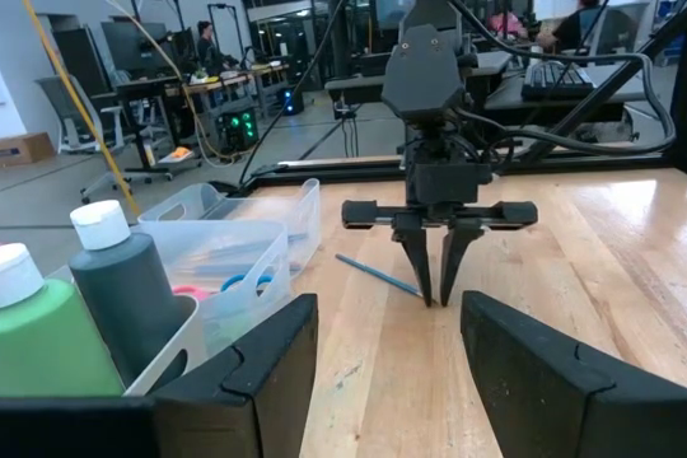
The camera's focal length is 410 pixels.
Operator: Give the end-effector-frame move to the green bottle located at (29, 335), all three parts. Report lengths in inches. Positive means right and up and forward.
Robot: -6.3, -2.2, +2.6
